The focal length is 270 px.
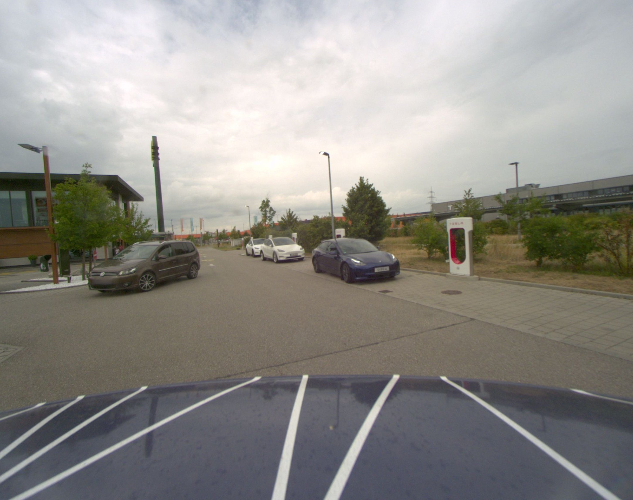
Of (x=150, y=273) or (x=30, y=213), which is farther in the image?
(x=30, y=213)

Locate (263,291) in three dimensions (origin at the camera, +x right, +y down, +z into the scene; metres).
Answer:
(-1.71, 1.33, 8.57)

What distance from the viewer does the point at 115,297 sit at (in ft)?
27.8

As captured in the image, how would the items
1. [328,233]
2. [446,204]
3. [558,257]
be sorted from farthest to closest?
[446,204] > [328,233] > [558,257]

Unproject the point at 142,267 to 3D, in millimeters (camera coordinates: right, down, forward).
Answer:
(-5621, 560, 8468)

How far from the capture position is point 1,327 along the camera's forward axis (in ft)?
18.9

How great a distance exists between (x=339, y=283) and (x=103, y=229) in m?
11.7

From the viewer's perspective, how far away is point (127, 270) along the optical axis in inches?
319

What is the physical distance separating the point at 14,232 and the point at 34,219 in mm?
2005

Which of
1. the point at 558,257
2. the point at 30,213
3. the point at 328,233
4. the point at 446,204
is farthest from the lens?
the point at 446,204

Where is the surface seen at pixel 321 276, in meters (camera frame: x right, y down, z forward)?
(0.16, 1.10, 11.24)

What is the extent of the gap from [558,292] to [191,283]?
11.4 m

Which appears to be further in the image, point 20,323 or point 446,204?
point 446,204

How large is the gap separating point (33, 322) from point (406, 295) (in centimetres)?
907

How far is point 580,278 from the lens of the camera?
290 inches

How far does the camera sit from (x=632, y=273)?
6.78 metres

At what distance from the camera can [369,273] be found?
27.1 ft

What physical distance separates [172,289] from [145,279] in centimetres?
119

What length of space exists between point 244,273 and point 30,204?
29560 millimetres

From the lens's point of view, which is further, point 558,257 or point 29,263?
point 29,263

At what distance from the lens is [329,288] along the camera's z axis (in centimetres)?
872

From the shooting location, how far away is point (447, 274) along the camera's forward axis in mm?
9183

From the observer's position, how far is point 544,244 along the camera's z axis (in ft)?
26.1
